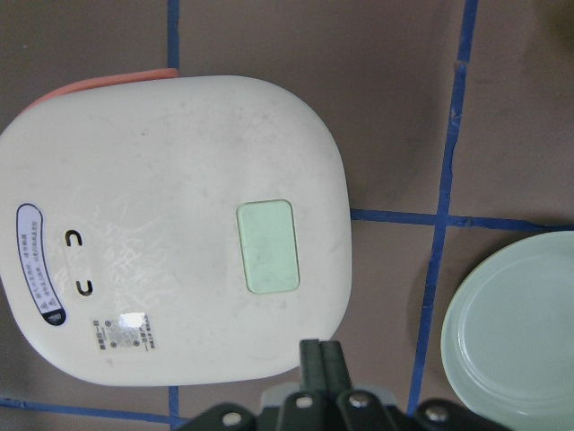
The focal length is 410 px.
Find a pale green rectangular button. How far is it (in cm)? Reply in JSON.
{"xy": [265, 222], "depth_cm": 19.2}
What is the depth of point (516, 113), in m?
0.35
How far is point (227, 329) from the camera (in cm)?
20.6
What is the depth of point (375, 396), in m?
0.12
